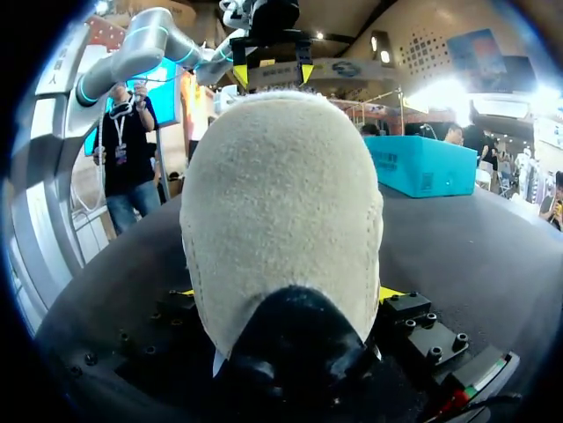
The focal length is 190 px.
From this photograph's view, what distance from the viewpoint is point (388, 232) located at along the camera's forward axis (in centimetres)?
22.7

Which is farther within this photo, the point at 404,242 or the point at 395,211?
the point at 395,211

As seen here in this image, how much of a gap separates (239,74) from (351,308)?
0.311 metres

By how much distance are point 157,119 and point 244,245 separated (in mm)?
1590

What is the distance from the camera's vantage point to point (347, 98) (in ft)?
17.459

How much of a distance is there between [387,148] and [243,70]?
0.401 m

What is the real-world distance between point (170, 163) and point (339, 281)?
4210mm

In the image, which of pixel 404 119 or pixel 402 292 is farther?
pixel 404 119

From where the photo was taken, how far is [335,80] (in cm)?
505.9

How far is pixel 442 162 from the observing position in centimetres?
32.7

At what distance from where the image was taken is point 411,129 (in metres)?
4.422

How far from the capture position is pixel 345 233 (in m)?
0.053

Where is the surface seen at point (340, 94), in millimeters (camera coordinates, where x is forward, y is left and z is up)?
(5299, -1633, 4254)

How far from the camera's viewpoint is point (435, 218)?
25.0 cm

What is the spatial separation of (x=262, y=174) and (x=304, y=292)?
35 mm

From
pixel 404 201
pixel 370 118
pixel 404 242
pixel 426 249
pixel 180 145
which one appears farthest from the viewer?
pixel 370 118

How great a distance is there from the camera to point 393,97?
14.707ft

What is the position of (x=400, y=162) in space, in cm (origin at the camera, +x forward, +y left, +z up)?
(38.9, -26.3, 13.4)

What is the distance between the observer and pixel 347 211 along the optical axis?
5.3cm

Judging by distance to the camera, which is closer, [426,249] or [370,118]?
[426,249]

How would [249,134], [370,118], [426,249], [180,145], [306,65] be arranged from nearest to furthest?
[249,134] < [426,249] < [306,65] < [180,145] < [370,118]

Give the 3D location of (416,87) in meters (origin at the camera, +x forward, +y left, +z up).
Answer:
(3.729, -3.799, 4.002)

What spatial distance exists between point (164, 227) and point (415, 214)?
1.489 ft
